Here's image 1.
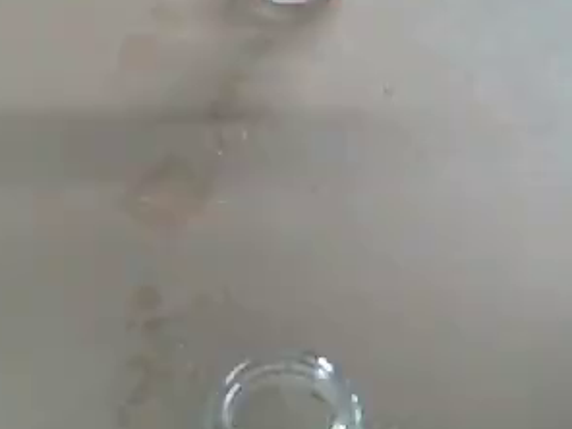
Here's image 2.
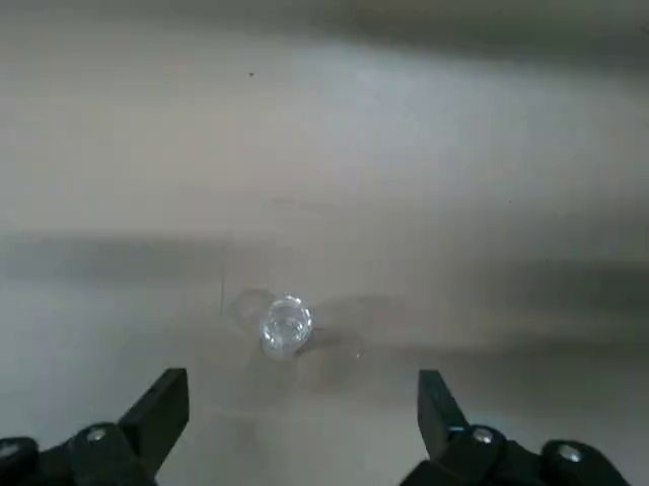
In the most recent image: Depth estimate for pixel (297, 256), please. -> 274 mm
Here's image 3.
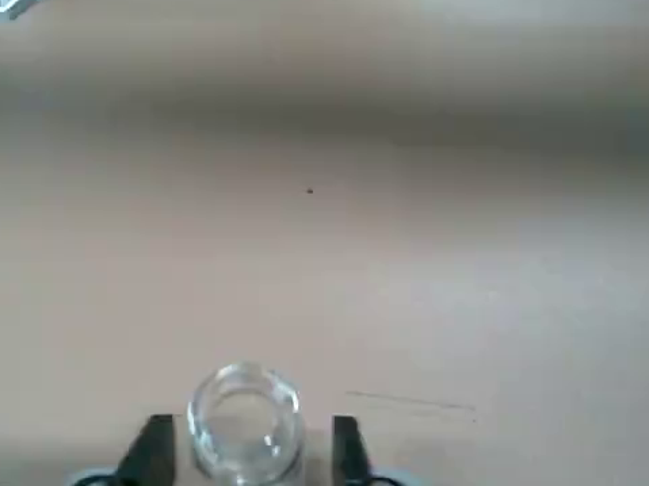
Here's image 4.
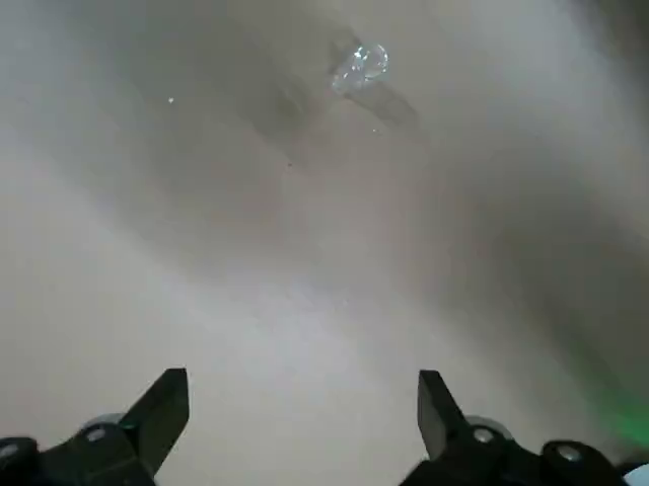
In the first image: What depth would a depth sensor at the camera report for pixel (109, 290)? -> 311 mm
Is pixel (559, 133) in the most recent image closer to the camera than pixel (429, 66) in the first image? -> no
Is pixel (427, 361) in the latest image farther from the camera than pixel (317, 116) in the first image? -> yes
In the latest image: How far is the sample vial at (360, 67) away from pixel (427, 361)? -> 301 mm
